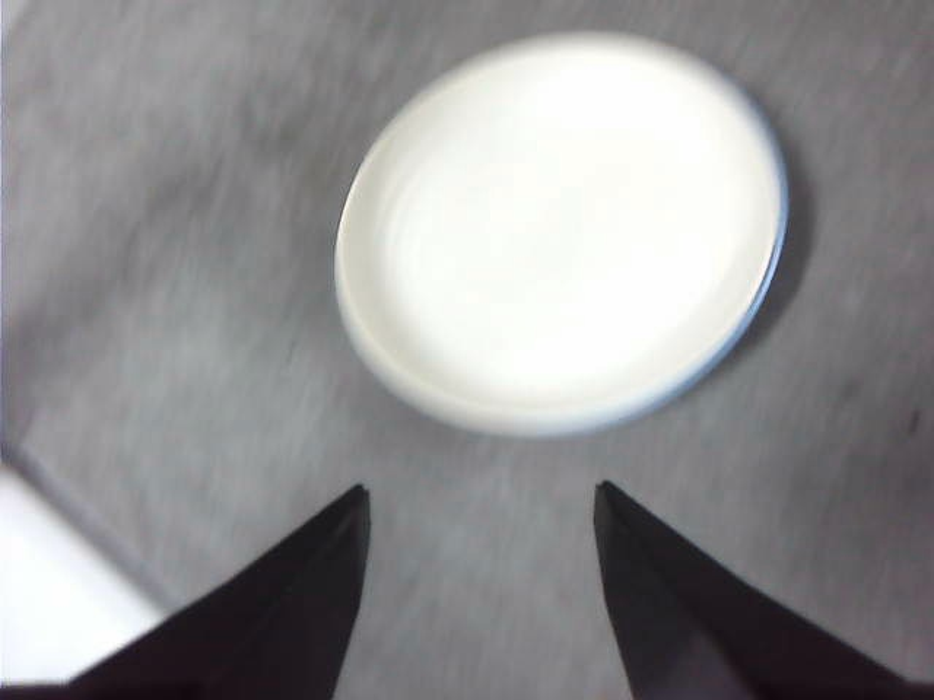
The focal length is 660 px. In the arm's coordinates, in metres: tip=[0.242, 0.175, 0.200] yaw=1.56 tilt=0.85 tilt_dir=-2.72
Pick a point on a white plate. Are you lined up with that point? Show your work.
White plate: pixel (562, 225)
Spot straight below the gripper: (656, 566)
Gap right in the image ≈ -0.029 m
Gap up in the image ≈ 0.161 m
Image right, in the arm's axes = (cos(yaw), sin(yaw)) = (cos(1.56), sin(1.56)) = (0.011, 1.000)
Image up, in the arm's axes = (-sin(yaw), cos(yaw)) = (-1.000, 0.011)
Move = gap right × image right + gap up × image up = -0.029 × (0.011, 1.000) + 0.161 × (-1.000, 0.011) = (-0.161, -0.027) m
New position = tip + move = (0.242, 0.175) + (-0.161, -0.027) = (0.081, 0.148) m
Length of the move = √((-0.161)² + (-0.027)²) = 0.163 m
Lined up (within 0.02 m)? 0.163 ≥ 0.02, so no
